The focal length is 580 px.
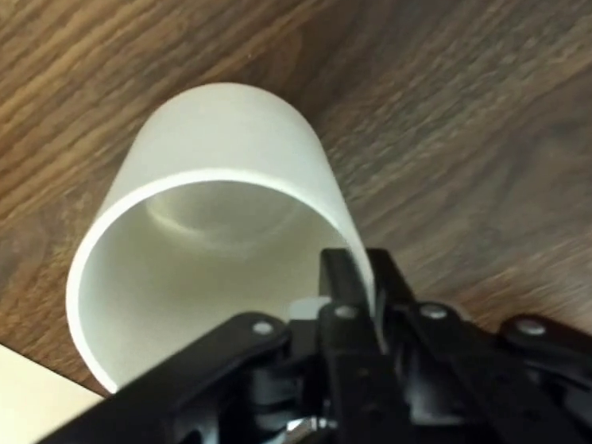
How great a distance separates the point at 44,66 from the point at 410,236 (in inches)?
6.50

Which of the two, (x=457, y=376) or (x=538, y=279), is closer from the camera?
(x=457, y=376)

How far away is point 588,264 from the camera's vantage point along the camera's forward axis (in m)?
0.270

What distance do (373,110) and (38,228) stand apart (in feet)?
0.492

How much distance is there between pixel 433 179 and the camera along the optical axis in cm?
24.7

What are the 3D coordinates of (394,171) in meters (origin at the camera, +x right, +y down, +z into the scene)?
(0.040, -0.021, 0.245)

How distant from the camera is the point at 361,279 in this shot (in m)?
0.151

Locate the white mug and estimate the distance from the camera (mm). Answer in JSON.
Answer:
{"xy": [235, 130], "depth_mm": 170}

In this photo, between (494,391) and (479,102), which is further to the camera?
(479,102)

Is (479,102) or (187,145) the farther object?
(479,102)

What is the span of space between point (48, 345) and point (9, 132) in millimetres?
107

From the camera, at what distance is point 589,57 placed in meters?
0.230

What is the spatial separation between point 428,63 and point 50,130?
150 mm

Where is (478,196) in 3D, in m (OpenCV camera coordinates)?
(0.076, -0.011, 0.252)

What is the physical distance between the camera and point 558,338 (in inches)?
4.76

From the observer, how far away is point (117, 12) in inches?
8.27

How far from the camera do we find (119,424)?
90 mm

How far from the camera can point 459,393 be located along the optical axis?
0.101 metres
